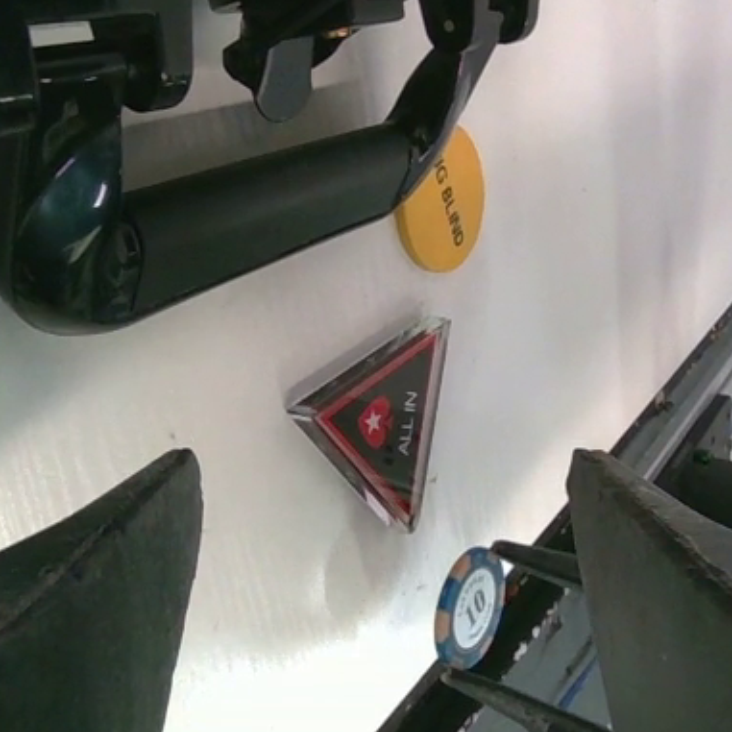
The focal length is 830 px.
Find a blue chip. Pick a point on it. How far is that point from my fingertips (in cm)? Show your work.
Where the fingertips would meet: at (385, 466), depth ~ 14.9 cm
Blue chip: at (471, 590), depth ~ 26.4 cm
Ahead = object depth - fingertip depth = 26.4 - 14.9 = 11.5 cm
Right of the fingertips ~ 2.6 cm
Down from the fingertips ~ 5.3 cm
Total distance = sqrt(ahead**2 + right**2 + down**2) = sqrt(11.5**2 + 2.6**2 + 5.3**2) = 12.9 cm
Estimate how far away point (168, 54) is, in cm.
12.3
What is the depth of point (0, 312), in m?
0.152
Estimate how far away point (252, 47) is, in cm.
16.2
